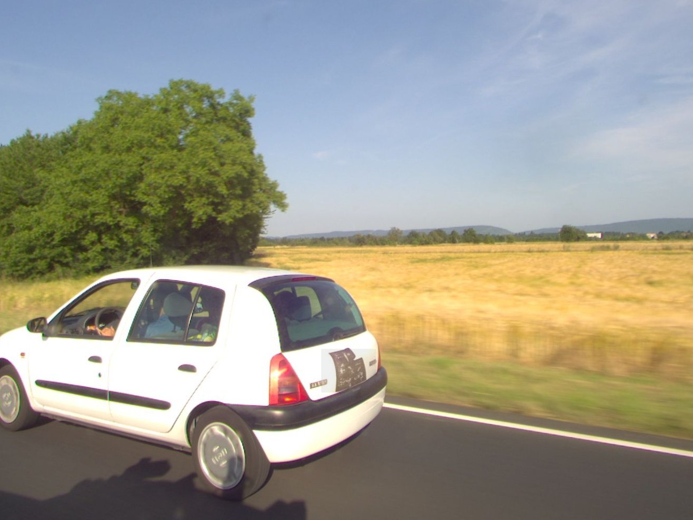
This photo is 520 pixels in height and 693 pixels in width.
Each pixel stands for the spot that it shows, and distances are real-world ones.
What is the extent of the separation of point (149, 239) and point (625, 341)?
25.1 meters

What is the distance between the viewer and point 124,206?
105 ft

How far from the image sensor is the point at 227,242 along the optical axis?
1357 inches

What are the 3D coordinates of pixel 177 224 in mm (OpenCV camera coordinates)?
(-9941, -2000, 29698)

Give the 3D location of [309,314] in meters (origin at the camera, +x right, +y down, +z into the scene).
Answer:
(-0.22, 0.31, 3.02)

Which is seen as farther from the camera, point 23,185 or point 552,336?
point 23,185

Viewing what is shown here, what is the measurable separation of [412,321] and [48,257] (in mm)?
24507

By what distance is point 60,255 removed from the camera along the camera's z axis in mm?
27156

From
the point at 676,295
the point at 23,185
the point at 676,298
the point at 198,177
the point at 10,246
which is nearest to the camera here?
the point at 676,298

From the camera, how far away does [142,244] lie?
2805 centimetres

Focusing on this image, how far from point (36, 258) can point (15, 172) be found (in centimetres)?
623

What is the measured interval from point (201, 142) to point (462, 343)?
21307 millimetres

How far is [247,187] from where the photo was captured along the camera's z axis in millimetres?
28044

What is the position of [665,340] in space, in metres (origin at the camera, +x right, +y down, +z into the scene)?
(4.64, 1.13, 7.89)

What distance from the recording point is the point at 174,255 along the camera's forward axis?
30483 millimetres

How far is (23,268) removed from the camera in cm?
2701

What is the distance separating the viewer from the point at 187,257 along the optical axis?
3017 cm

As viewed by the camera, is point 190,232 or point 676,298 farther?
point 190,232

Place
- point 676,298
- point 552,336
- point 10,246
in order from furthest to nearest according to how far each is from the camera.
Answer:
point 10,246 > point 676,298 > point 552,336

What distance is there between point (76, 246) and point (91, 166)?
5.00 meters

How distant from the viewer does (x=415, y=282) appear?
73.3ft

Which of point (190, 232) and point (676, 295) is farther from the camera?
point (190, 232)

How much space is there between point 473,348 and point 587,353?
171 cm
